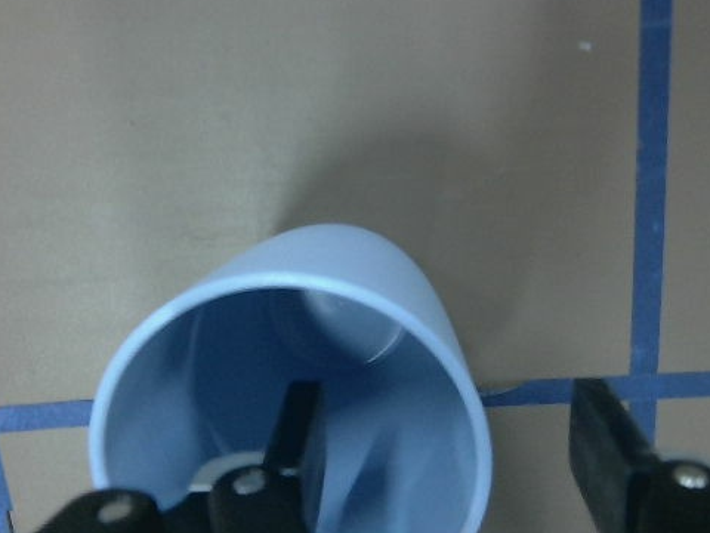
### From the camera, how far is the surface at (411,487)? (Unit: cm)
17.2 centimeters.

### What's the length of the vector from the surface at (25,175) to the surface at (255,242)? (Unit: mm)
77 millimeters.

